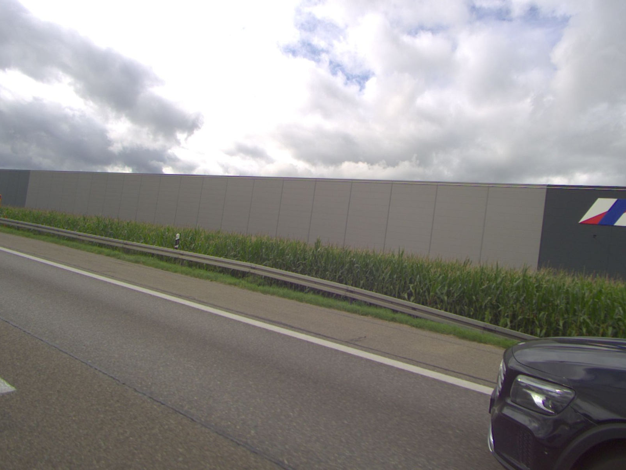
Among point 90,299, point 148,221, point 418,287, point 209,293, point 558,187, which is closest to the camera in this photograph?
point 90,299

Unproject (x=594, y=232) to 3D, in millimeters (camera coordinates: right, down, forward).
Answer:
(35102, -365, 45972)

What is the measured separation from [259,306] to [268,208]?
6704 cm

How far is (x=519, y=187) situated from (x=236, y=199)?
172ft

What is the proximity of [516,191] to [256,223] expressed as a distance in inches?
1835

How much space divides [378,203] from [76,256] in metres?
52.0

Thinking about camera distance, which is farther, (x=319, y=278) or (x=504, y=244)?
(x=504, y=244)

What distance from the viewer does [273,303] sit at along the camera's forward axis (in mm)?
9715

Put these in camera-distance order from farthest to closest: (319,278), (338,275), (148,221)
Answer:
(148,221) → (319,278) → (338,275)

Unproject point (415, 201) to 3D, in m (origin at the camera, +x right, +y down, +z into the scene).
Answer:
(15.93, -4.95, 59.22)

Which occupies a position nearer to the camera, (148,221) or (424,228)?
(148,221)

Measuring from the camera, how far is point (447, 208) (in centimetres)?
5643

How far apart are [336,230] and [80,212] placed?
1706 inches

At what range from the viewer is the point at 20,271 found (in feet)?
30.5

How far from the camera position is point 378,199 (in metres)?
62.7

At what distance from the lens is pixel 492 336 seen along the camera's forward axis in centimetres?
865

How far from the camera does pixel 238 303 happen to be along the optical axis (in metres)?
8.91

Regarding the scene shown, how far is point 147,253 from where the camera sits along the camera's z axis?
20907mm

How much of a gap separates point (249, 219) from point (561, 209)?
176 ft

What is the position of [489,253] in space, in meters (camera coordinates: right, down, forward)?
(24.67, 2.41, 52.46)

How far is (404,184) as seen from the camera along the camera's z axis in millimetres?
60538

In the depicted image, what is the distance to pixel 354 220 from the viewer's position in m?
64.6

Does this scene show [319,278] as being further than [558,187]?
No
